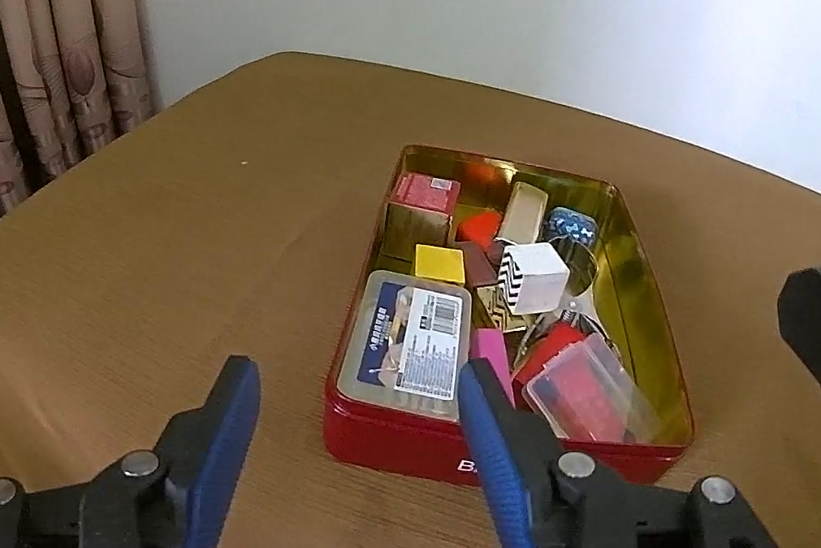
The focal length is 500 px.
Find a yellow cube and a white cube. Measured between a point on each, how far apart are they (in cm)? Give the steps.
Yellow cube: at (439, 262), depth ≈ 30.4 cm
White cube: at (537, 286), depth ≈ 27.2 cm
Offset across the image ≈ 5.4 cm
Depth offset = 30.4 − 27.2 = 3.2 cm
Total distance = √(offset across the image² + depth offset²) = √(5.4² + 3.2²) = 6.3 cm
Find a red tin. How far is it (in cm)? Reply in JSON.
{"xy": [415, 441], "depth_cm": 20.4}
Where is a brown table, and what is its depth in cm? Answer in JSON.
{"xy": [139, 290], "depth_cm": 32.3}
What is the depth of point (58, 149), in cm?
75.2
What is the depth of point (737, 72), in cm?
48.6
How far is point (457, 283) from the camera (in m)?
0.29
